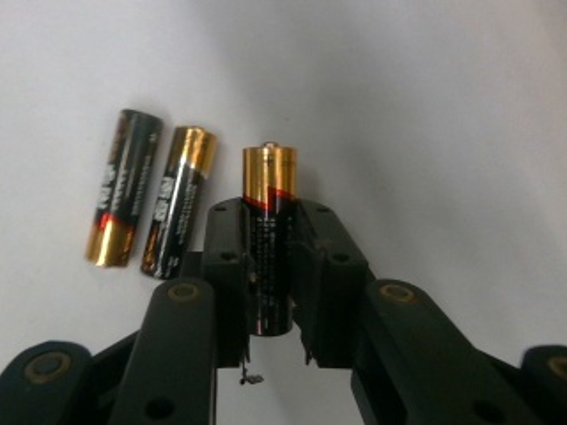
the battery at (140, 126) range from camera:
11.8 cm
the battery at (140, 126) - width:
1.3 cm
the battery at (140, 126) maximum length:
4.9 cm
